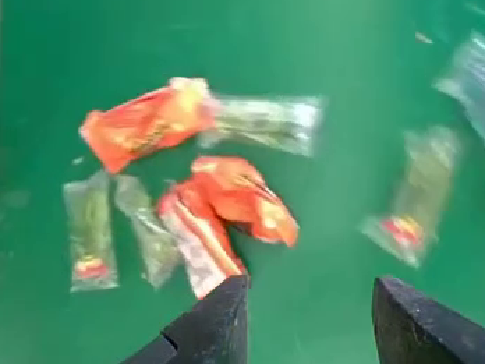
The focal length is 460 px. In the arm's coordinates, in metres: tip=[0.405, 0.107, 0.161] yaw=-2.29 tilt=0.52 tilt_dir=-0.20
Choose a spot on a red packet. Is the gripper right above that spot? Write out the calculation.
Red packet: at (149, 123)
Going straight down, the gripper lands at: (371, 279)
Offset right in the picture ≈ -0.131 m
Offset up in the picture ≈ 0.095 m
Picture right, in the arm's axes = (cos(yaw), sin(yaw)) = (cos(-2.29), sin(-2.29)) = (-0.659, -0.752)
Picture up, in the arm's axes = (-sin(yaw), cos(yaw)) = (0.752, -0.659)
Move = offset right · picture right + offset up · picture up = -0.131 · (-0.659, -0.752) + 0.095 · (0.752, -0.659) = (0.158, 0.036) m
Goal = tip + move = (0.405, 0.107) + (0.158, 0.036) = (0.563, 0.143) m
Distance to move = √(0.158² + 0.036²) = 0.162 m
Lined up (within 0.02 m)? 0.162 ≥ 0.02, so no
